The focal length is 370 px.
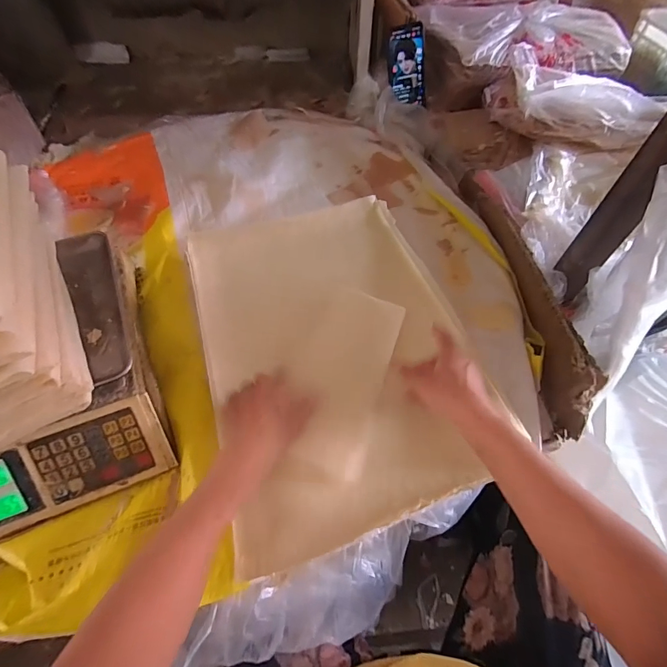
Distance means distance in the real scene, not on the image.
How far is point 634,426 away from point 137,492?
70.8 centimetres

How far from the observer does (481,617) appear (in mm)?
468

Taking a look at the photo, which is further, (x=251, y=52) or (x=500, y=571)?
(x=251, y=52)

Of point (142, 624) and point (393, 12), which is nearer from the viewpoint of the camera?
point (142, 624)

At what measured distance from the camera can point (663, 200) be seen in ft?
1.069

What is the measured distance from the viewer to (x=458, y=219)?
0.673 meters

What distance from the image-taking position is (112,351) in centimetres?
42.3

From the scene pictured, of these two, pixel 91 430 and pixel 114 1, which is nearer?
pixel 91 430

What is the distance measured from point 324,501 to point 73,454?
27.8cm

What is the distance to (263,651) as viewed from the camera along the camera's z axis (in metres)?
0.391

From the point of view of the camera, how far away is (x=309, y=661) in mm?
426

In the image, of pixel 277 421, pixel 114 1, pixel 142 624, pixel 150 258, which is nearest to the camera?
pixel 142 624

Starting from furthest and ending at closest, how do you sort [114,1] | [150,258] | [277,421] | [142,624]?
1. [114,1]
2. [150,258]
3. [277,421]
4. [142,624]

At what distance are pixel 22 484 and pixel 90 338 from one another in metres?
0.166

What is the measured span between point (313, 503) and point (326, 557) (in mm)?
75

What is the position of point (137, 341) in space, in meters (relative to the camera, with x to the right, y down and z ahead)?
(-0.240, 0.009, 0.460)

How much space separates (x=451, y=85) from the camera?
769 millimetres

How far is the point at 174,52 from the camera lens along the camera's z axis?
3.420 feet

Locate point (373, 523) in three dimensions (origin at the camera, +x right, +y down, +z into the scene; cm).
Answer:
(4.2, 20.0, 39.3)

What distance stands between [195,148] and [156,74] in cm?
45.2

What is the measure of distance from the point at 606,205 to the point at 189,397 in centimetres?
56.4

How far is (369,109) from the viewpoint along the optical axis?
79.9cm

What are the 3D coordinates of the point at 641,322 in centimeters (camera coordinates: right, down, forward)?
(32.2, -1.1, 39.2)
